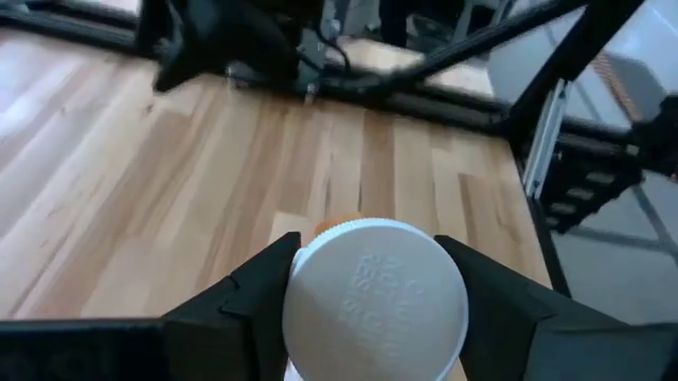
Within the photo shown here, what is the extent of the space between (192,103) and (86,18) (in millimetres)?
213

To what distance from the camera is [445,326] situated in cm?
7.9

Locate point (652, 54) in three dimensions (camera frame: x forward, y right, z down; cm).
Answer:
(270.3, 247.1, -110.7)

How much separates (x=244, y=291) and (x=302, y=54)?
455 mm

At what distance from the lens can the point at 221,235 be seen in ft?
1.107

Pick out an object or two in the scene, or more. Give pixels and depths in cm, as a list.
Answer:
- pill bottle [376,302]: 7.9 cm

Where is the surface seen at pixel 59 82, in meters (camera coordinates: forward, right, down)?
(0.412, -0.342, -0.136)

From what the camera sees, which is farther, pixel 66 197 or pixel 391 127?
pixel 391 127

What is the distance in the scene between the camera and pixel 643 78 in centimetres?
252.4

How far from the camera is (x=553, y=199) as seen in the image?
606 mm

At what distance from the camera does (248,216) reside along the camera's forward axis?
1.169 ft

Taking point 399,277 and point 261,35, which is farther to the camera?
point 261,35

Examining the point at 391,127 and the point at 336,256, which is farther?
the point at 391,127

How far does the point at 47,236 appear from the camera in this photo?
0.302m

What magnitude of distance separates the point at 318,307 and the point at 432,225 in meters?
0.337

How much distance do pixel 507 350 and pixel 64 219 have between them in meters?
0.380

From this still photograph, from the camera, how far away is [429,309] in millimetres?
79

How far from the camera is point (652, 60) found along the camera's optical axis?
267.5cm
